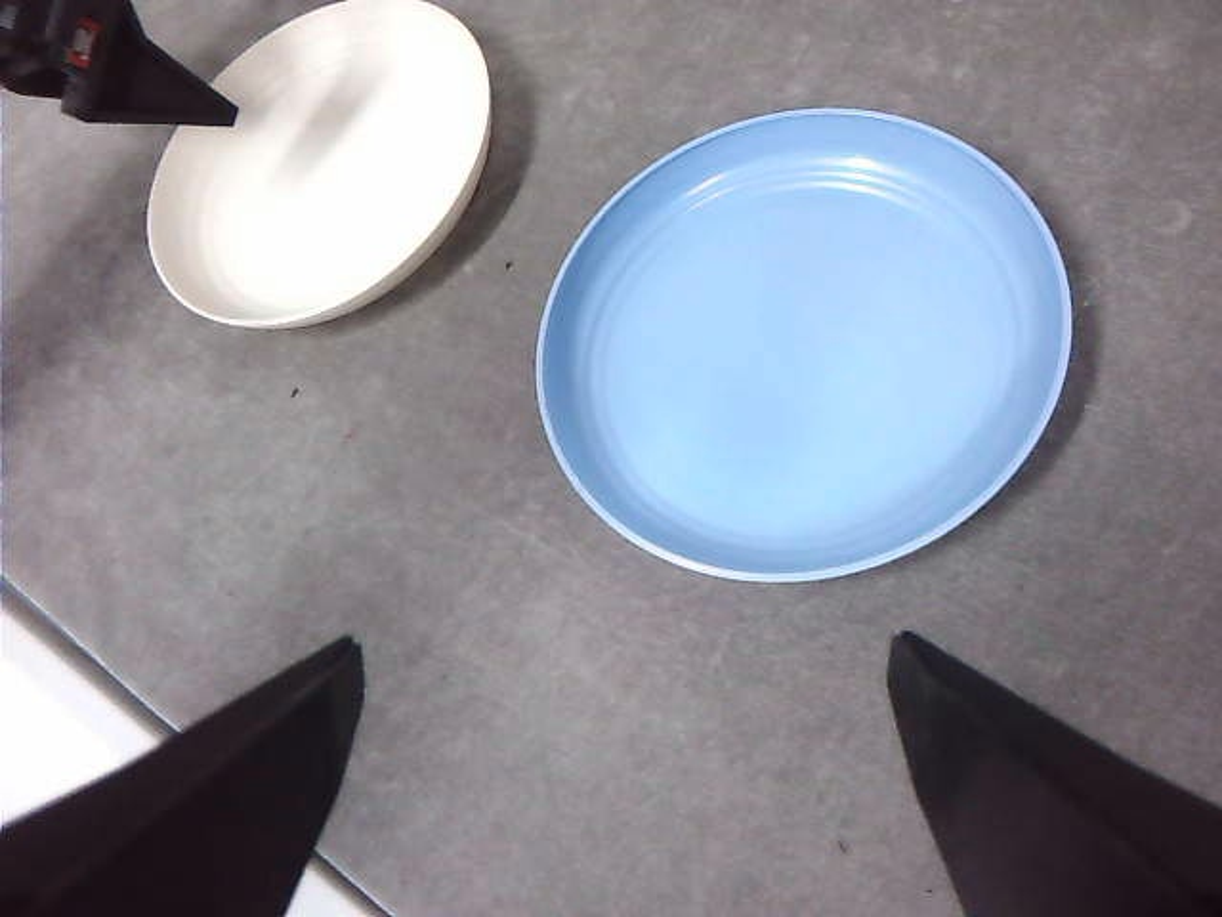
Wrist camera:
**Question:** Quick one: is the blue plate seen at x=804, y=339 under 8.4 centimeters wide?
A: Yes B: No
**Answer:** B: No

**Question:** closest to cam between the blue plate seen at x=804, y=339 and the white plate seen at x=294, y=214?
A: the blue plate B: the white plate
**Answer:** A: the blue plate

